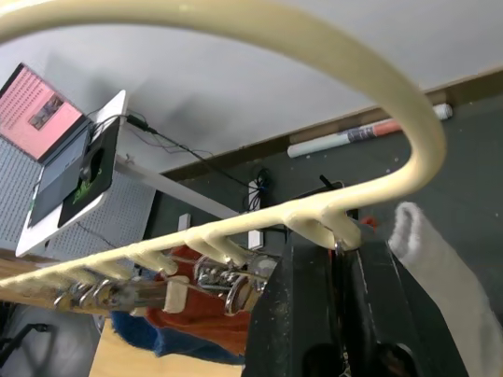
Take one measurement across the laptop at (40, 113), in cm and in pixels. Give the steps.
True size ≈ 38.0 cm
Edges: (24, 64), (67, 196)
Size in pixels = √((67 - 24)² + (196 - 64)²) = 139 px
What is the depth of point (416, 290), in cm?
7.0
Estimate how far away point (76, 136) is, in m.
1.101
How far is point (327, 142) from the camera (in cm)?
129.1
